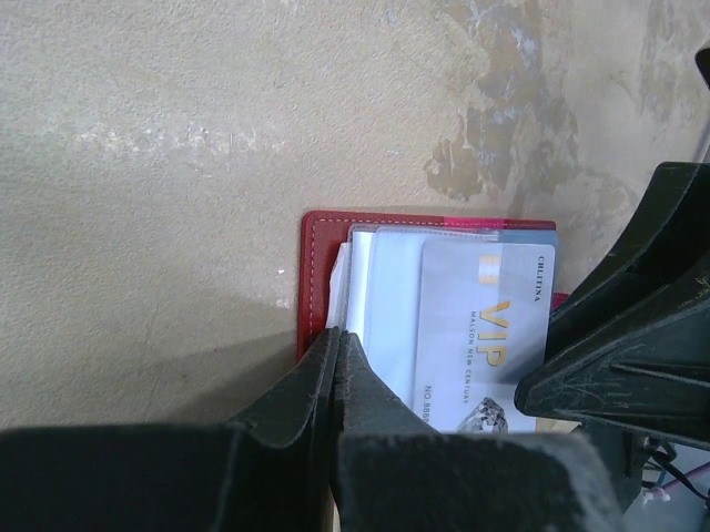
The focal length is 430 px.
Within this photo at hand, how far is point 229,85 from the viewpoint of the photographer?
0.118 m

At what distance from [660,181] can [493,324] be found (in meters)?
0.099

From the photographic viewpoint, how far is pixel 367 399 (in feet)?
0.287

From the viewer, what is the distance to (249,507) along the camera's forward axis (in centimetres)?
4.1

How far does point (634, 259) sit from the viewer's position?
172mm

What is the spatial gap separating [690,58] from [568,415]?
1.105ft

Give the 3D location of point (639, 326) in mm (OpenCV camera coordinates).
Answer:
(98, 20, 151)

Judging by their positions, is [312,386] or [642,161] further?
[642,161]

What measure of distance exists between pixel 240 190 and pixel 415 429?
8.5cm

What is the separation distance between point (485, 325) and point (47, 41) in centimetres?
15.2

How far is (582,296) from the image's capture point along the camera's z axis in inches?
6.85

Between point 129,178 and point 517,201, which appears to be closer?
point 129,178

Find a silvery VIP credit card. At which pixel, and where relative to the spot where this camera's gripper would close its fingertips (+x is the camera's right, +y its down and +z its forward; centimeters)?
(484,333), offset (5.4, 0.0, 1.5)

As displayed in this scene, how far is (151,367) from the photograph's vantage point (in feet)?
0.382

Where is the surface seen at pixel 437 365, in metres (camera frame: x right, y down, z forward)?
(0.028, 0.036, 0.163)

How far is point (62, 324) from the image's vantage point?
10.2cm

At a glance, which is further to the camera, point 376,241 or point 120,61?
point 376,241

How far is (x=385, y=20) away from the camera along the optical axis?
148mm
